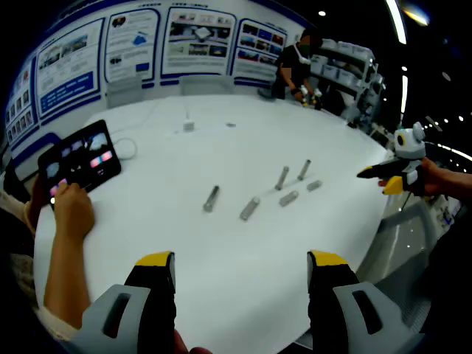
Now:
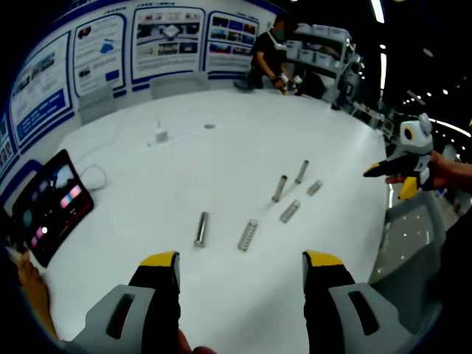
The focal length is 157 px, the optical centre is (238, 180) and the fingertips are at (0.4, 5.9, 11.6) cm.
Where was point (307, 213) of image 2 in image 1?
[303, 203]
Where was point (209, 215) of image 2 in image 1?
[219, 189]
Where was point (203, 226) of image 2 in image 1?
[214, 196]
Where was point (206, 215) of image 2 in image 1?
[218, 189]
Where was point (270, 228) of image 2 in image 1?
[270, 209]
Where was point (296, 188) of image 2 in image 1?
[297, 182]
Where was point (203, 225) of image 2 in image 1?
[214, 196]
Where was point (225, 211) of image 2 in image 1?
[233, 188]
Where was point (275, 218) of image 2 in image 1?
[275, 202]
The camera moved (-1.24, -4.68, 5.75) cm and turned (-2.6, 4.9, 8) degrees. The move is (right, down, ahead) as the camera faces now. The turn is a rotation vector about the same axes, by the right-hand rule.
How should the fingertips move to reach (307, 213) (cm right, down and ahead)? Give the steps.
In image 1: (303, 203)
Lens distortion: too large to triangulate
Depth by eye ~ 27.5 cm
Right of the camera ~ 13.1 cm
Down from the camera ~ 6.2 cm
Offset = (right, down, depth) - fingertips = (13.1, 6.2, 27.5) - (0.4, 5.9, 11.6) = (12.7, 0.3, 15.9) cm
Between the fingers? no
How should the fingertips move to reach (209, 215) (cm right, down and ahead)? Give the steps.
In image 1: (219, 189)
Lens distortion: small
Without the rotation = (219, 189) rotated by (2.6, -4.9, -8) degrees = (206, 185)
Parallax in y = 185 - 215 = -30 px
Pixels from centre = 185 - 180 = 5 px
Depth = (focal length * move down - pixels from centre * move ahead) / parallax = (157 * (-4.68) - 5 * 5.75) / (-30) = (-734.76 - 28.75) / (-30) = -763.51 / (-30) = 25.5 cm
Right of the camera ~ -4.9 cm
Down from the camera ~ 5.8 cm
Offset = (right, down, depth) - fingertips = (-4.9, 5.8, 25.5) - (0.4, 5.9, 11.6) = (-5.3, -0.1, 13.9) cm
Between the fingers? no
